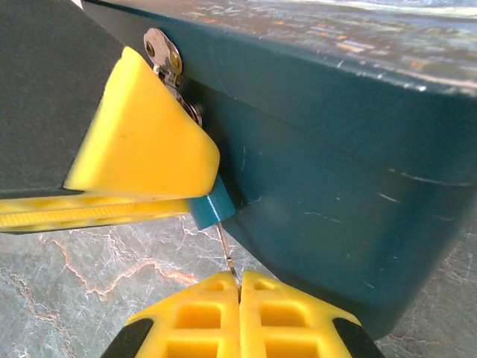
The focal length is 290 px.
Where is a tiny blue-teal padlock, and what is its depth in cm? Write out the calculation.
Position in the image: (211, 209)
Edge pixels: (191, 211), (228, 193)
Size in the image = sqrt((228 - 191)^2 + (211 - 193)^2) = 41 px
Physical size: about 1.3 cm
Distance from the camera = focal length * physical size / size in the image = 290 * 1.3 / 41 = 9.2 cm
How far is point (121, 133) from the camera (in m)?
0.06
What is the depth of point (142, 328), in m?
0.06
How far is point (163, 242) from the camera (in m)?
0.21
